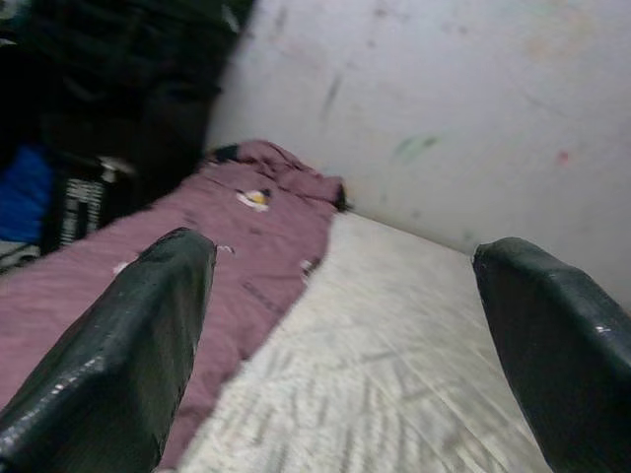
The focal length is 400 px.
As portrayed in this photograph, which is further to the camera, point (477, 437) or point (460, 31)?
point (460, 31)

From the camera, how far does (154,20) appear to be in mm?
911

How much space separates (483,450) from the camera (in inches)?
23.40

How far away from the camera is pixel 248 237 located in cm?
92.3

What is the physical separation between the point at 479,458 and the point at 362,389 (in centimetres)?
19.0

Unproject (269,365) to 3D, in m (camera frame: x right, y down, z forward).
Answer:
(-0.071, 0.209, 0.628)

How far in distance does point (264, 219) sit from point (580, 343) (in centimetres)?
96.8

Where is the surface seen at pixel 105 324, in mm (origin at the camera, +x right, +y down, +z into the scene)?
(-31, 14, 60)

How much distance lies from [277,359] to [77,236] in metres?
0.850

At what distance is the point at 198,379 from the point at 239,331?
13.0 centimetres

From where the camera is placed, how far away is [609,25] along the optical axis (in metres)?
1.043

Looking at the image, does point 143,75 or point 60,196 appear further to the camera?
point 60,196

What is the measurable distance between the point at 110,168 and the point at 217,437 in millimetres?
880

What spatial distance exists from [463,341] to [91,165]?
1062mm

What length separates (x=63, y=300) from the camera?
0.599m

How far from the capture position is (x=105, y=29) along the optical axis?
928 millimetres

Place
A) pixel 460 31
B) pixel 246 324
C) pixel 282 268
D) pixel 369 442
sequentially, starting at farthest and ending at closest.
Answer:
pixel 460 31 → pixel 282 268 → pixel 246 324 → pixel 369 442

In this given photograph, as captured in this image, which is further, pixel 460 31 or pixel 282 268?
pixel 460 31

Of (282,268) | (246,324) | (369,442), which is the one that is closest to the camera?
(369,442)

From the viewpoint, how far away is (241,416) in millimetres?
530

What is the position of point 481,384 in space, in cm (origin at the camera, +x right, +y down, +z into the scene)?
(30.4, 28.0, 73.1)

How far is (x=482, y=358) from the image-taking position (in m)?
0.809

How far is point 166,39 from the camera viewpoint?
929 mm
